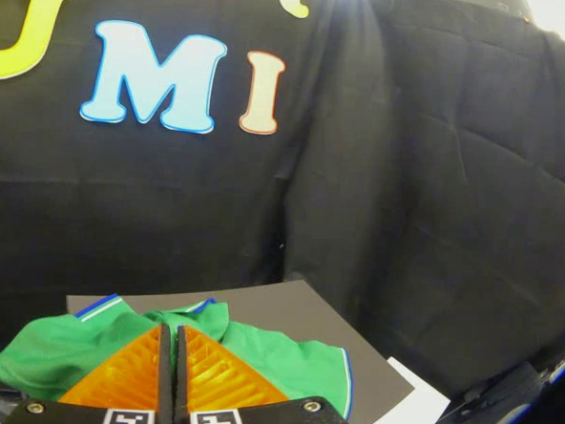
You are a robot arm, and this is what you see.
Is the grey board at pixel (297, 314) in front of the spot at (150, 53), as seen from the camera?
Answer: yep
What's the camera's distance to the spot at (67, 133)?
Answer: ~57.3 centimeters
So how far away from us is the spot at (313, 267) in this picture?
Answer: ~111.6 centimeters
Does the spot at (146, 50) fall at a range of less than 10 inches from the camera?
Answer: nope
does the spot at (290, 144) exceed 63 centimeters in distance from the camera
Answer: yep
